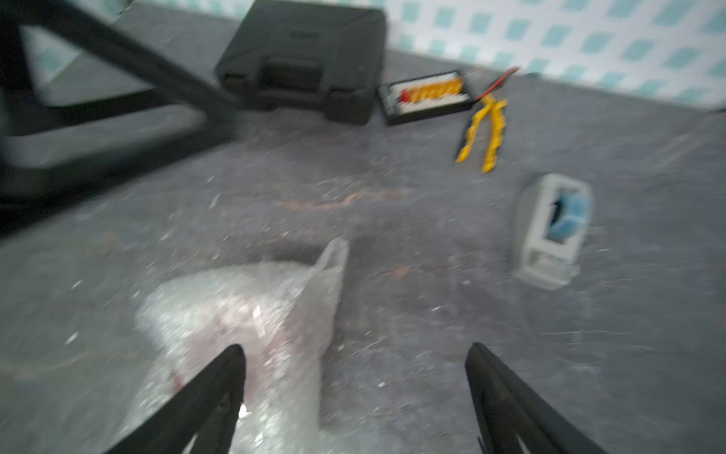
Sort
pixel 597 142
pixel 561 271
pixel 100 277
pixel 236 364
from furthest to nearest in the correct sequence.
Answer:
pixel 597 142 → pixel 100 277 → pixel 561 271 → pixel 236 364

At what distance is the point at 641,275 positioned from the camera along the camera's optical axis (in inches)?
11.84

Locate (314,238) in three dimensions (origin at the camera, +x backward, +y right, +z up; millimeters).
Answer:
(-335, -56, -21)

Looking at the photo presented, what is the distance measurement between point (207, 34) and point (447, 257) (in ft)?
2.014

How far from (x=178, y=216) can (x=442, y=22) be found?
20.52 inches

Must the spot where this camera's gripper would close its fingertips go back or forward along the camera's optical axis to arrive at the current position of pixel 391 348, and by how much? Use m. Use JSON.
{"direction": "forward", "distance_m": 0.182}

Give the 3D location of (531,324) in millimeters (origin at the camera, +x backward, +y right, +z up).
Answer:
(-283, 195, -108)

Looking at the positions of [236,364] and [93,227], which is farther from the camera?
[93,227]

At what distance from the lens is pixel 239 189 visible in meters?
0.369

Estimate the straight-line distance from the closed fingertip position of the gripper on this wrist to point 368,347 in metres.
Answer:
0.200

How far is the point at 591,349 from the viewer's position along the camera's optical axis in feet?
0.889

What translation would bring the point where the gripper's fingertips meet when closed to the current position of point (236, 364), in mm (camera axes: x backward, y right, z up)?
(4, -44, 2)

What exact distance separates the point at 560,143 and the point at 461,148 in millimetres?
156

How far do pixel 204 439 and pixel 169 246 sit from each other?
1.077ft

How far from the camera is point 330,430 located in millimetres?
248

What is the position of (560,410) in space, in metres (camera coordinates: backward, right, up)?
(-0.249, 0.201, -0.174)

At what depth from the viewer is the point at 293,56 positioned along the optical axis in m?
0.373

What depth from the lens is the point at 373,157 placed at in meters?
0.383

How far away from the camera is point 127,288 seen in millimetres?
314

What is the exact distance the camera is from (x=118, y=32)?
0.077 metres

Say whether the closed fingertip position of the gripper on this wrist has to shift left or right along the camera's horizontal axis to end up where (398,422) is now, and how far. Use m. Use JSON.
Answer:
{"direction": "right", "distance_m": 0.040}

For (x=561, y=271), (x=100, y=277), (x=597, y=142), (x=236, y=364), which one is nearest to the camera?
(x=236, y=364)

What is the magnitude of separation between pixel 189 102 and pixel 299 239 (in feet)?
0.811

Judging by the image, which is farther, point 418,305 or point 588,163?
point 588,163

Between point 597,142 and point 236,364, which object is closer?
point 236,364

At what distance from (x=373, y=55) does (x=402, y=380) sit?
1.302 feet

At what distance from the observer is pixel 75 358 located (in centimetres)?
27.9
